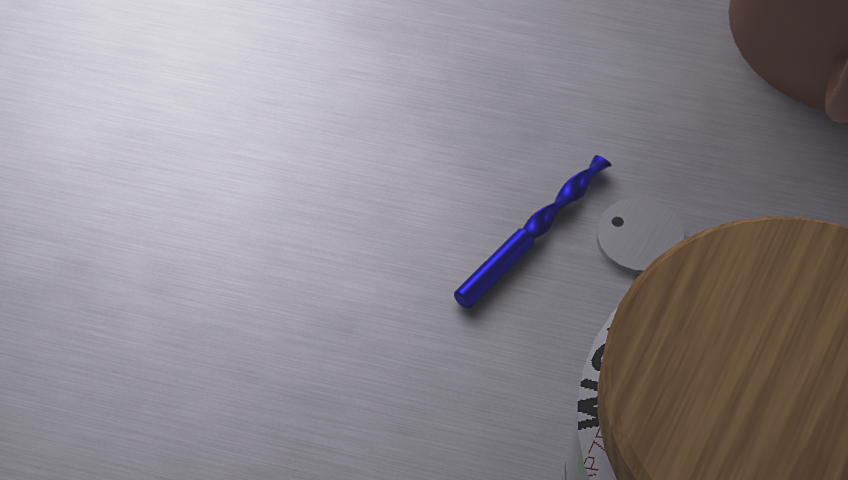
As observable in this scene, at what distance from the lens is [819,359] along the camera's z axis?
262mm

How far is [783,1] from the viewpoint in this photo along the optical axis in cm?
42.9

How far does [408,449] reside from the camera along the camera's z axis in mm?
390

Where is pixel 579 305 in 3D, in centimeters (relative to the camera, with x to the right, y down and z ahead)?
(4.9, 2.1, 41.4)

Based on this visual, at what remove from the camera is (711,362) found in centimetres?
26.2

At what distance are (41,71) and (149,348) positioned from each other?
122 mm

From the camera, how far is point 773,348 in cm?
26.3

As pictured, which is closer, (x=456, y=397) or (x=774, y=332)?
(x=774, y=332)

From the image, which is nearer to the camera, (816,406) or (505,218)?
(816,406)

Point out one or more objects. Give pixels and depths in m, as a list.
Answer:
- key [637,233]: 0.425 m

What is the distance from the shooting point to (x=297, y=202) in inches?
17.20

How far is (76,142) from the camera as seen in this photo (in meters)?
0.452

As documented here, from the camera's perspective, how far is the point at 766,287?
271 millimetres

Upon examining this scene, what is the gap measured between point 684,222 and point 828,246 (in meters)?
0.155

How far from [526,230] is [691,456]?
17.7 centimetres

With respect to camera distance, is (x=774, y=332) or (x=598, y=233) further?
(x=598, y=233)

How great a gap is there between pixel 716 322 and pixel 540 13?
235 mm

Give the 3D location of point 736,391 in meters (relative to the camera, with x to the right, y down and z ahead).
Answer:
(0.061, 0.030, 0.258)
